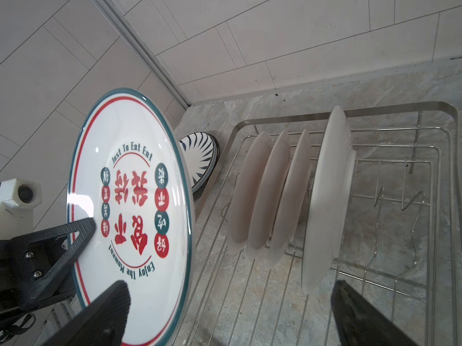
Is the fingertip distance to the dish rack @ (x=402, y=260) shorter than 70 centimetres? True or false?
true
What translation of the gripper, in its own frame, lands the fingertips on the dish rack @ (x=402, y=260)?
right: 22.7 centimetres, down: 13.3 centimetres, forward: 13.5 centimetres
